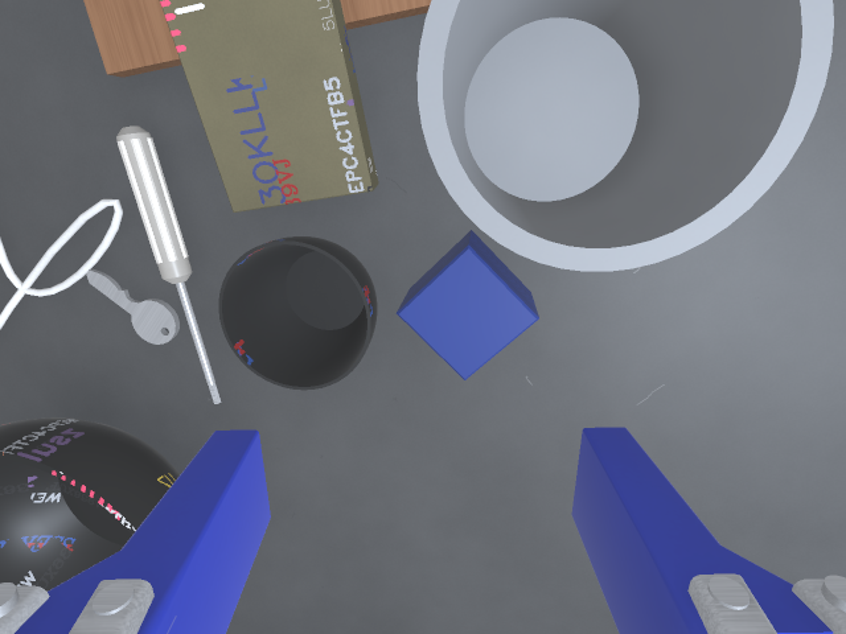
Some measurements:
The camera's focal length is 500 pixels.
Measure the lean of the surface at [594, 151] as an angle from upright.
90°
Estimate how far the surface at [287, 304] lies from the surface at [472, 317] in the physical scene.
0.087 meters
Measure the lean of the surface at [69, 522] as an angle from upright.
52°
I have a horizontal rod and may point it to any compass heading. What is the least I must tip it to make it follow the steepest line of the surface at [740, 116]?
90°
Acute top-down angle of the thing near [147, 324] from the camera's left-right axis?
48°
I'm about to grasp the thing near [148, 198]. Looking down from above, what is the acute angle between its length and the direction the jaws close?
81°
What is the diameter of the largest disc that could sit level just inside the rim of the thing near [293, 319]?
0.054 meters
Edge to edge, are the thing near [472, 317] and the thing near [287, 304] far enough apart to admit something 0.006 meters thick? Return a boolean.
true
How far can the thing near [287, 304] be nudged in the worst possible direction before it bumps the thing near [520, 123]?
0.049 meters
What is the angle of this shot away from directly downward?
20°
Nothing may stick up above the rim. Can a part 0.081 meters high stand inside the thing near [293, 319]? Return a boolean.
false
